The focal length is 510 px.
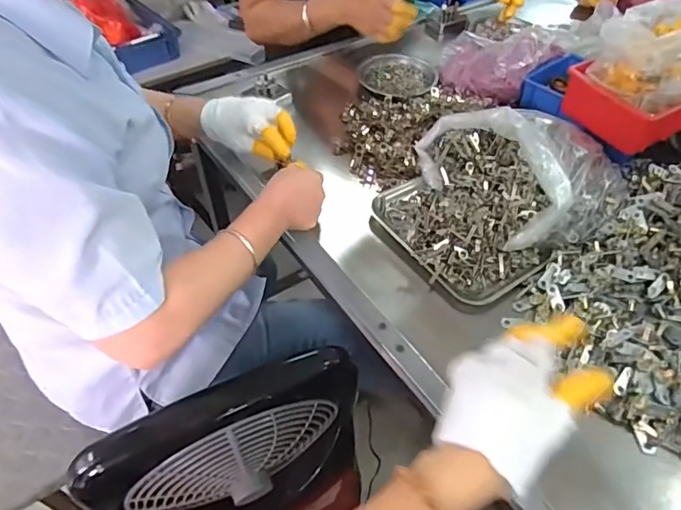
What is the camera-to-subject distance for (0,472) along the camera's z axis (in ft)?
2.287

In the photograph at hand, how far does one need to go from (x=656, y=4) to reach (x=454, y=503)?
2.275 ft

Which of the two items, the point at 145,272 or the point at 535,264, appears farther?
the point at 535,264

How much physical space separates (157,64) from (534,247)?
49.94 inches

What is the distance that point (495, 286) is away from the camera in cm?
56.9

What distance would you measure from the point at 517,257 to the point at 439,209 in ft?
0.370

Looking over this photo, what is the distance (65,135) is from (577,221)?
52.1cm

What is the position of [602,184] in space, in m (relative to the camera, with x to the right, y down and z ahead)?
(0.322, -0.087, 0.614)

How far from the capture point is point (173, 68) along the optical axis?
1483 millimetres

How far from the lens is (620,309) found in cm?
53.1

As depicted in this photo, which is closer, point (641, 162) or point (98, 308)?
point (98, 308)

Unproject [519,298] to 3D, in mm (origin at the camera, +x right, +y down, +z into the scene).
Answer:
(198, 48, 556)

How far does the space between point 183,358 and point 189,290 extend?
229mm

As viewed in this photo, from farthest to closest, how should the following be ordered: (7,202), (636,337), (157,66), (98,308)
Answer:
(157,66) > (636,337) > (98,308) > (7,202)

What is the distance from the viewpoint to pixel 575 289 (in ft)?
1.776

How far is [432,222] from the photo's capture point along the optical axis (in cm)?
62.0

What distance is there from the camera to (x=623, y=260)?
1.864ft

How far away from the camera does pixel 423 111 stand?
753 mm

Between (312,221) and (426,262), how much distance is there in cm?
14.4

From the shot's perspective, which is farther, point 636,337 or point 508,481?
point 636,337

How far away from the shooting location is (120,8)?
5.142ft

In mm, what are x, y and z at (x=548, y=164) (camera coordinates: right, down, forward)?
(240, -104, 579)

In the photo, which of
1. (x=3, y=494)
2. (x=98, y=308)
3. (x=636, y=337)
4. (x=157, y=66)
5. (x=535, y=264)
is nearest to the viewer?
(x=98, y=308)
